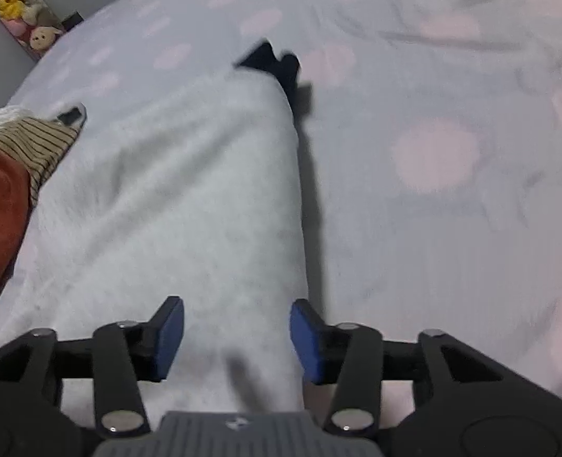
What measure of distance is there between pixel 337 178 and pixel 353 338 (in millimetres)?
199

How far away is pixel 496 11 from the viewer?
1.031 feet

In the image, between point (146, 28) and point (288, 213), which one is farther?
point (146, 28)

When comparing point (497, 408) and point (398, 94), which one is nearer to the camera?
point (497, 408)

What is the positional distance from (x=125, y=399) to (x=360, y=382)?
1.62 inches

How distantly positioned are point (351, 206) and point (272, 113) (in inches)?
3.43

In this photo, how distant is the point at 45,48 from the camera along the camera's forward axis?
64.44 inches

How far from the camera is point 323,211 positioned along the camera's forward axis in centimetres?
26.2

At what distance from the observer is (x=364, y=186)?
260 mm

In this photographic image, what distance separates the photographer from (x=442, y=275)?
20.6 cm

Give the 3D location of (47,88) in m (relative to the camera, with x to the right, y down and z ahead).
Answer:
(-0.532, -0.322, 0.735)

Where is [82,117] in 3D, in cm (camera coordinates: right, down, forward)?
(-29.5, -16.6, 51.3)

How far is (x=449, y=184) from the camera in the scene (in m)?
0.236

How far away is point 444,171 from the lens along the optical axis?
242 mm

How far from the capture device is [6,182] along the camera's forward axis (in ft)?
1.392

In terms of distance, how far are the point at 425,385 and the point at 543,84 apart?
0.292 metres

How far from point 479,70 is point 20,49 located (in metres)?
2.241

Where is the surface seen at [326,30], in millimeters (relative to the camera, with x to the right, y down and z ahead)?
(56, -223, 399)

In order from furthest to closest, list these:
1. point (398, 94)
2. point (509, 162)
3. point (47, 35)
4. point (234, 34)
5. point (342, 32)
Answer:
point (47, 35), point (234, 34), point (342, 32), point (398, 94), point (509, 162)

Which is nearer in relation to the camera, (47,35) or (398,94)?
(398,94)

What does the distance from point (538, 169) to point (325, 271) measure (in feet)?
0.517

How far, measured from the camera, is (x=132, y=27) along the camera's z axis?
0.704 meters

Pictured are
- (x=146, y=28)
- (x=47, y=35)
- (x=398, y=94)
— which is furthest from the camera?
(x=47, y=35)
